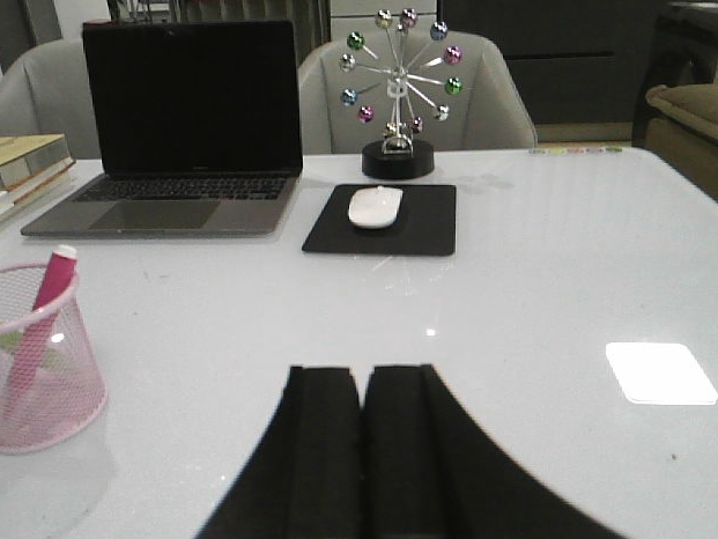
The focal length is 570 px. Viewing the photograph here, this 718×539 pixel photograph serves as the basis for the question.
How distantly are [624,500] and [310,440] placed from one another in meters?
0.30

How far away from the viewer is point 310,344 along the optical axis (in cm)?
46.6

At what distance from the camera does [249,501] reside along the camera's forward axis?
0.259 feet

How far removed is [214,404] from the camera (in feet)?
1.34

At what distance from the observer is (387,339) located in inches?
18.35

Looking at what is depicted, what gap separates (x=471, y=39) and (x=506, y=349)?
749mm

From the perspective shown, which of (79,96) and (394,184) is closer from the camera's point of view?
(394,184)

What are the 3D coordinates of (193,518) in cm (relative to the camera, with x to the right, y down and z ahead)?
(-9.4, 14.1, 32.8)

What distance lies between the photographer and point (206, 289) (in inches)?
21.65

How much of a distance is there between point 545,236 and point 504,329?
0.609ft

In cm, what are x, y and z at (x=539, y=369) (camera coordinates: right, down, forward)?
(13.3, 7.4, 42.7)

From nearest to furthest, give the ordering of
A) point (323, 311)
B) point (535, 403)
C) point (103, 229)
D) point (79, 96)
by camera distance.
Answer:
point (535, 403)
point (323, 311)
point (103, 229)
point (79, 96)

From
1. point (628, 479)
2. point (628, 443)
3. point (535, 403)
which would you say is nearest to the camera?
point (628, 479)

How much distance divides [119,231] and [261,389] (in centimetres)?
34.1

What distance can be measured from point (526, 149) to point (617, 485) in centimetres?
64.0

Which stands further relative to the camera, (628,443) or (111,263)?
(111,263)

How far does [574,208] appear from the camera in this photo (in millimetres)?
679

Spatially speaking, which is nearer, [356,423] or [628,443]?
[356,423]

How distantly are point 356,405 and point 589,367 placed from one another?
366 millimetres

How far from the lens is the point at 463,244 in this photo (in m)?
0.61

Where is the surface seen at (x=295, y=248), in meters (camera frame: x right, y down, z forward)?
(-0.070, -0.023, 0.621)

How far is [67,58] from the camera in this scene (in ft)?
3.82

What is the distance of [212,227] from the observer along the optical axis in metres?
0.66
